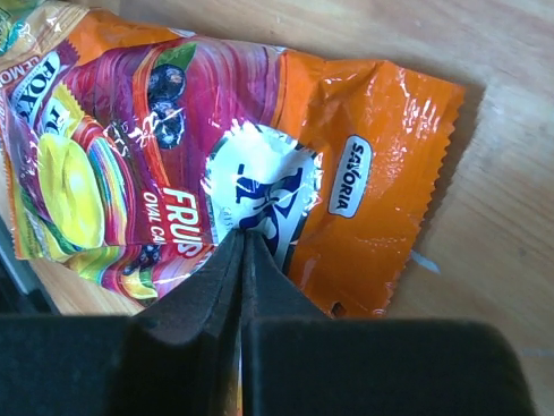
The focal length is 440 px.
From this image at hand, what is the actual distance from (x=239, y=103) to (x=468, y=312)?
79 millimetres

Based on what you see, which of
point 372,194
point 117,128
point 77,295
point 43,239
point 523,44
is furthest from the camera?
point 77,295

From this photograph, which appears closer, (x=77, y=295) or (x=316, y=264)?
(x=316, y=264)

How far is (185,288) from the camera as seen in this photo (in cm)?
9.5

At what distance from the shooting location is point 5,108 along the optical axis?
0.487 ft

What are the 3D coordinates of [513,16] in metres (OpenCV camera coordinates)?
(0.049, -0.039, 0.089)

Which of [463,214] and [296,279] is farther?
[296,279]

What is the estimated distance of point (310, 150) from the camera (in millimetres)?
114

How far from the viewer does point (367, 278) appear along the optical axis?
12.1 cm

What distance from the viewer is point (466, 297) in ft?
0.363

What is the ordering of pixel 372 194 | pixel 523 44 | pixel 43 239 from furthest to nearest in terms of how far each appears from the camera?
pixel 43 239
pixel 372 194
pixel 523 44

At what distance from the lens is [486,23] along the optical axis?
0.303ft

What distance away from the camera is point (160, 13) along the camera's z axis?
0.161 metres

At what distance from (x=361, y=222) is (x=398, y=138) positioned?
0.024 meters

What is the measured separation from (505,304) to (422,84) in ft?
0.180

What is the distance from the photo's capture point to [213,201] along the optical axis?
0.132 m

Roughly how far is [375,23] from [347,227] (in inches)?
2.07

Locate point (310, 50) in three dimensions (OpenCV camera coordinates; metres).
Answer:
(0.010, -0.045, 0.123)

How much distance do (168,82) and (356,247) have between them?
71 millimetres

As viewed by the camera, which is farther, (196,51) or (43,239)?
(43,239)

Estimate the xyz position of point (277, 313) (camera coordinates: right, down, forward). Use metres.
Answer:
(0.000, 0.019, 0.082)

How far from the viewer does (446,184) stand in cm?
10.7

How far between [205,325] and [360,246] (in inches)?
2.26
